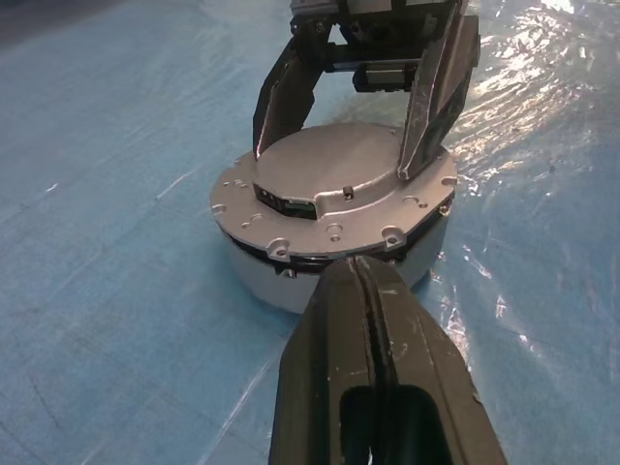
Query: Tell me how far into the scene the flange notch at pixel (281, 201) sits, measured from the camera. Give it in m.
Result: Depth: 0.130 m.
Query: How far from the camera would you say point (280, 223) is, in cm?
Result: It's roughly 12.9 cm from the lens.
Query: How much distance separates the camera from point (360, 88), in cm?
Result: Roughly 19.9 cm from the viewpoint.
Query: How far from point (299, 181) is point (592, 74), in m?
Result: Approximately 0.285 m.
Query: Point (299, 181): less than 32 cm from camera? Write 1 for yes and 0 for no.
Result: 1
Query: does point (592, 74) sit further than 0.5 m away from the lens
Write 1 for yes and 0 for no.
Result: 0
